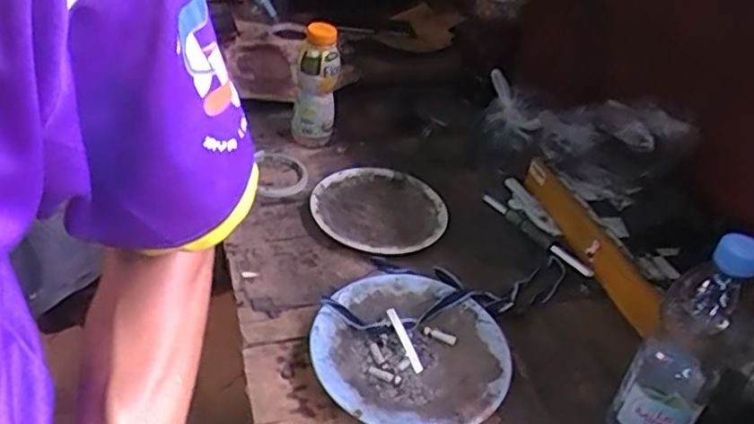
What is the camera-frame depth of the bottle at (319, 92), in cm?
88.8
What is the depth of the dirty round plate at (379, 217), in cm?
81.7
